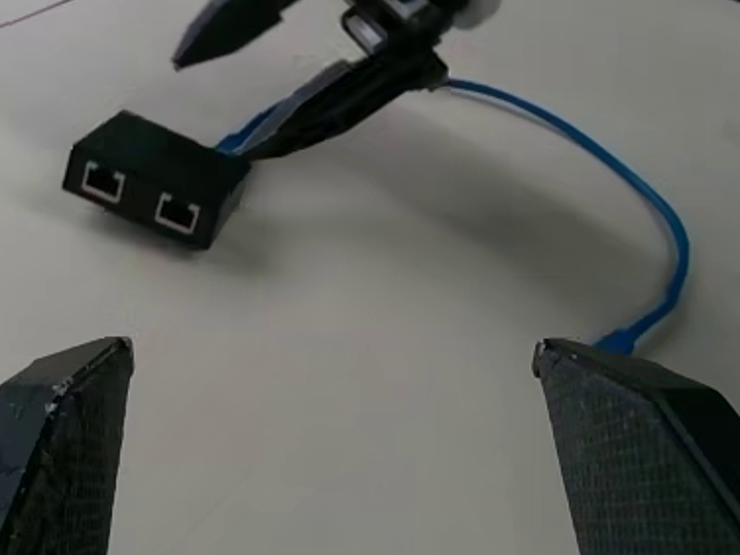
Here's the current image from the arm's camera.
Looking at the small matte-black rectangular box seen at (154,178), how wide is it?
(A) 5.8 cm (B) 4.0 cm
(A)
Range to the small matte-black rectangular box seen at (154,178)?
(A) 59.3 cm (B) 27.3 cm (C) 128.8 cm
(B)
